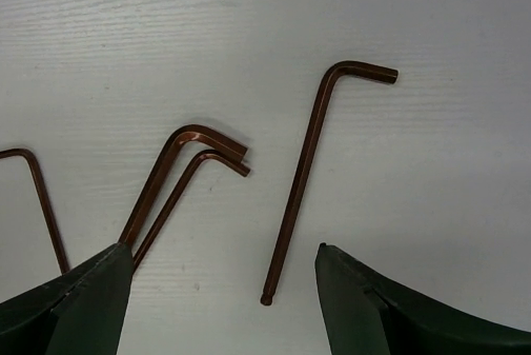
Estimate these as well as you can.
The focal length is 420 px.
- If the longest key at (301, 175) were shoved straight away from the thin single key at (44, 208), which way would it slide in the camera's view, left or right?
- Right
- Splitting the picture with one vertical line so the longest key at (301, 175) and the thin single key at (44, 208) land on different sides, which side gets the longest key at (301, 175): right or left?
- Right
